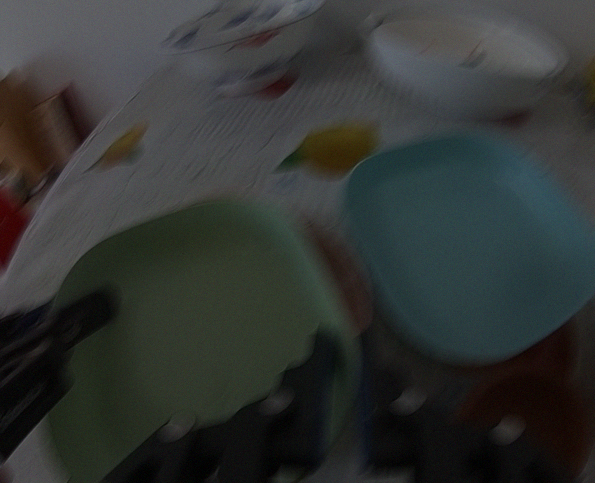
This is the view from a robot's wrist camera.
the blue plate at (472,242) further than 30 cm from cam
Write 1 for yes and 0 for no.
0
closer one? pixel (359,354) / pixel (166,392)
pixel (359,354)
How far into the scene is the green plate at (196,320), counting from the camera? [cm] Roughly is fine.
16
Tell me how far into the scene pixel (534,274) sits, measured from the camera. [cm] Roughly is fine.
15
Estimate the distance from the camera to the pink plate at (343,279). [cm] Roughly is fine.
15
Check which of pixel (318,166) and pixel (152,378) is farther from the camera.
pixel (318,166)
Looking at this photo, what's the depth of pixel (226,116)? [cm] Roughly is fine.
30
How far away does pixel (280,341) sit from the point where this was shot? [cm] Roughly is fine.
14
